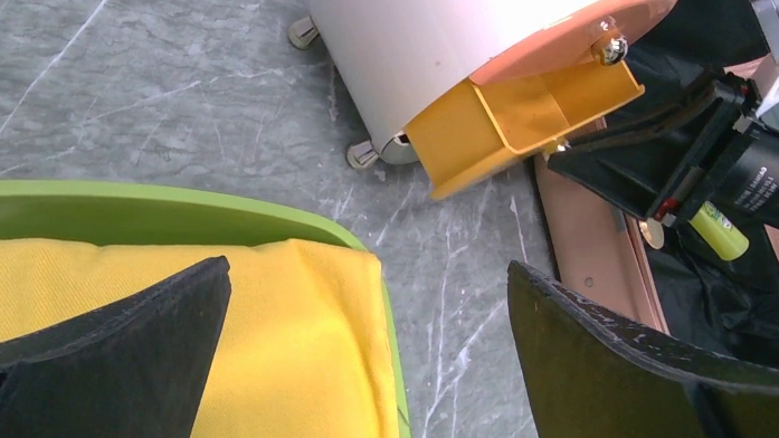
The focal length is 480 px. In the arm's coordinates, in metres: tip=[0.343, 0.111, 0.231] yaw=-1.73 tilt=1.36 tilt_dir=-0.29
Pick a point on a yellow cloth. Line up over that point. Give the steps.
Yellow cloth: at (296, 419)
Spot straight below the gripper: (238, 337)
Gap right in the picture ≈ 0.038 m
Gap up in the picture ≈ -0.040 m
Picture right, in the arm's axes = (cos(yaw), sin(yaw)) = (cos(-1.73), sin(-1.73)) = (-0.159, -0.987)
Picture up, in the arm's axes = (-sin(yaw), cos(yaw)) = (0.987, -0.159)
Move = gap right · picture right + gap up · picture up = 0.038 · (-0.159, -0.987) + (-0.040) · (0.987, -0.159) = (-0.046, -0.031) m
Target = tip + move = (0.343, 0.111) + (-0.046, -0.031) = (0.297, 0.080) m
Length of the move = √((-0.046)² + (-0.031)²) = 0.055 m
Lined up before moving (within 0.02 m)? 0.055 ≥ 0.02, so no
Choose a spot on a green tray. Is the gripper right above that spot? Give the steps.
Green tray: at (98, 212)
Spot straight below the gripper: (238, 337)
Gap right in the picture ≈ -0.079 m
Gap up in the picture ≈ 0.055 m
Picture right, in the arm's axes = (cos(yaw), sin(yaw)) = (cos(-1.73), sin(-1.73)) = (-0.159, -0.987)
Picture up, in the arm's axes = (-sin(yaw), cos(yaw)) = (0.987, -0.159)
Move = gap right · picture right + gap up · picture up = -0.079 · (-0.159, -0.987) + 0.055 · (0.987, -0.159) = (0.067, 0.069) m
Target = tip + move = (0.343, 0.111) + (0.067, 0.069) = (0.410, 0.180) m
Length of the move = √(0.067² + 0.069²) = 0.096 m
Lined up (within 0.02 m)? 0.096 ≥ 0.02, so no
